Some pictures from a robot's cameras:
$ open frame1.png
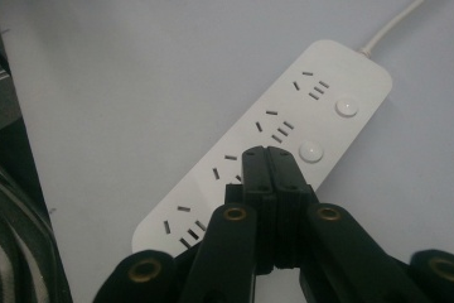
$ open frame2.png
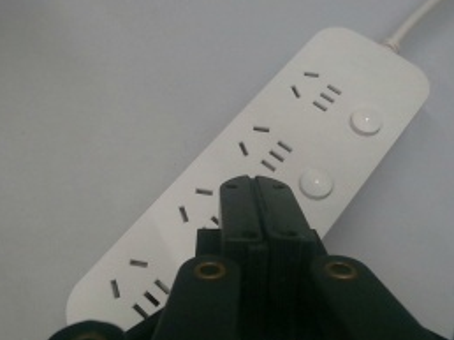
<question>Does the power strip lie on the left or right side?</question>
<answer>right</answer>
